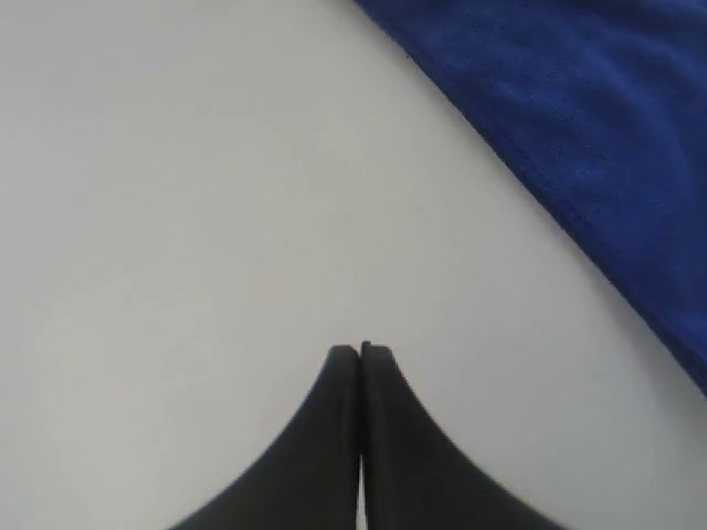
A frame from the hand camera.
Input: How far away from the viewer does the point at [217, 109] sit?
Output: 22.9 centimeters
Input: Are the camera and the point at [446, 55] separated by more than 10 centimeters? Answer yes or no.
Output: yes
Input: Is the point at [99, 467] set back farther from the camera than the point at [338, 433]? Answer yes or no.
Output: yes
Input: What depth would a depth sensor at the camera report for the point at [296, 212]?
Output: 22.0 centimeters
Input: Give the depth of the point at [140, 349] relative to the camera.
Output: 20.2 centimeters
